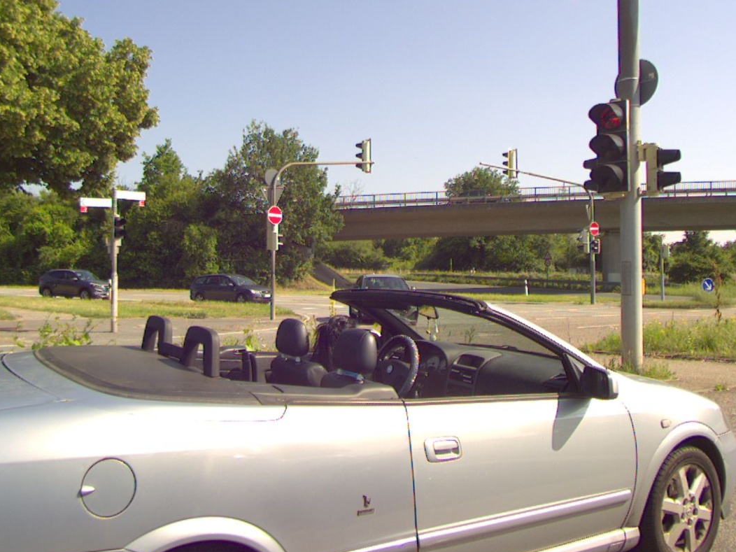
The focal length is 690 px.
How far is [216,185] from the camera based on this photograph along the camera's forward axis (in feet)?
166

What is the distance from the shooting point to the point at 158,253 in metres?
48.6

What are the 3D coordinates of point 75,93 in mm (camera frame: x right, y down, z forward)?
(-8278, -4962, 18512)

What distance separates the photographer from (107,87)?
19661 millimetres

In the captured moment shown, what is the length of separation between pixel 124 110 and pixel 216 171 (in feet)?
94.2

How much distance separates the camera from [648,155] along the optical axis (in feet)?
29.1

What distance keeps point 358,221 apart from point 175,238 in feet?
55.3

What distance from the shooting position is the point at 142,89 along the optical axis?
2059 centimetres

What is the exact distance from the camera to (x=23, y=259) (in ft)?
174

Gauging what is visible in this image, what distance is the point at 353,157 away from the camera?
25.2 m

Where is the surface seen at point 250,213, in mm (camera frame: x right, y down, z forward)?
(-8685, -4440, 49478)

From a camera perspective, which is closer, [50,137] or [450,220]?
[50,137]

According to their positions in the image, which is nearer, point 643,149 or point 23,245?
point 643,149

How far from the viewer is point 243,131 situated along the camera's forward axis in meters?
48.8

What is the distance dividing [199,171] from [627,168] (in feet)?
154

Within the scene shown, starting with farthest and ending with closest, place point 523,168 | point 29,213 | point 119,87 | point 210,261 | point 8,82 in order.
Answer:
1. point 29,213
2. point 210,261
3. point 523,168
4. point 119,87
5. point 8,82

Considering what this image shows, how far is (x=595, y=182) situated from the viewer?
29.8 feet

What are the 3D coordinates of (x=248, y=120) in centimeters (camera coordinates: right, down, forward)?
(-878, -1087, 4901)

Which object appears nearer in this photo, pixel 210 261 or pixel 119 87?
pixel 119 87

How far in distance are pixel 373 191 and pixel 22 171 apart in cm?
3642

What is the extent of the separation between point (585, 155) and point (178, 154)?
48.8 meters

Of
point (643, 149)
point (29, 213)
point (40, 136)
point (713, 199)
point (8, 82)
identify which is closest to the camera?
point (643, 149)

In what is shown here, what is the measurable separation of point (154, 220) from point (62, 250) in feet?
27.4
